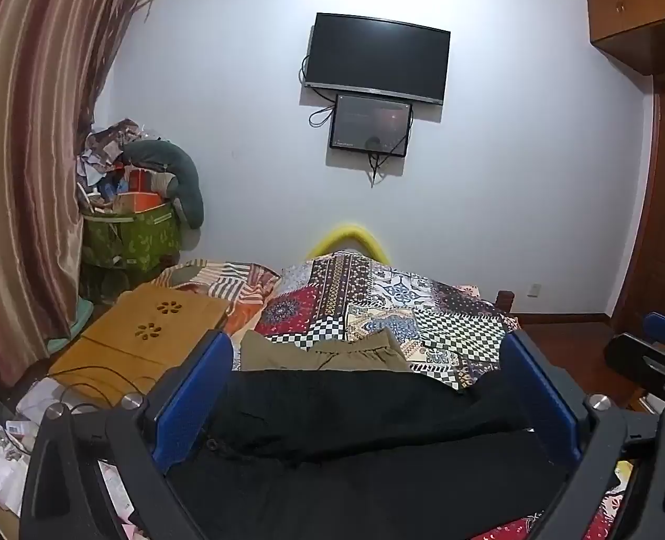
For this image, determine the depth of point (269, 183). ~170.6 cm
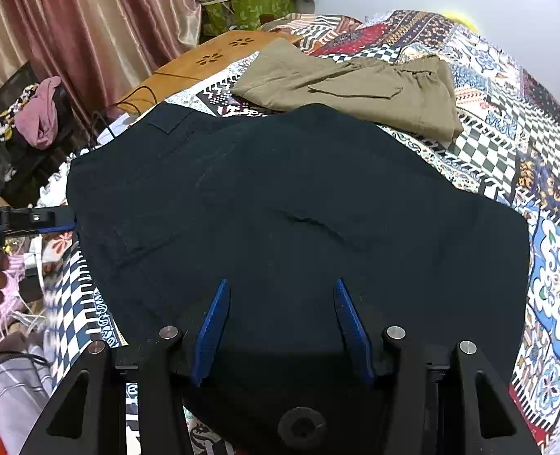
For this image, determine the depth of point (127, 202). ~20.1 cm
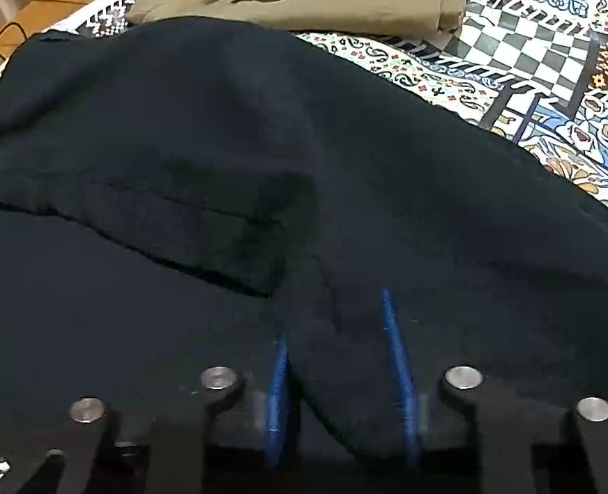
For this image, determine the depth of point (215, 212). ~15.9 cm
